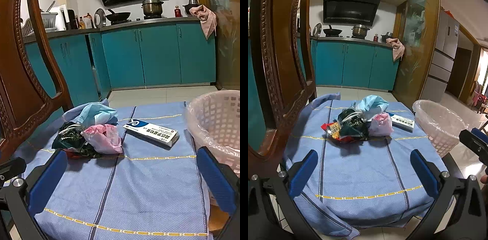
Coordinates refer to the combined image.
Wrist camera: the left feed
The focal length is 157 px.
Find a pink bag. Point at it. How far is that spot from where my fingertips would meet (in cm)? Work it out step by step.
Where the fingertips would meet: pixel (134, 147), depth ≈ 12.9 cm
Pink bag: pixel (105, 138), depth ≈ 27.8 cm
Ahead = object depth - fingertip depth = 27.8 - 12.9 = 14.9 cm
Right of the fingertips ≈ -5.2 cm
Down from the fingertips ≈ 2.5 cm
Total distance = sqrt(ahead^2 + right^2 + down^2) = sqrt(14.9^2 + (-5.2)^2 + 2.5^2) = 16.0 cm
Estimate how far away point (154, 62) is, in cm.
166.5
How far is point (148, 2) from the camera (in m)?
1.520
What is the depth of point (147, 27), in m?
1.505
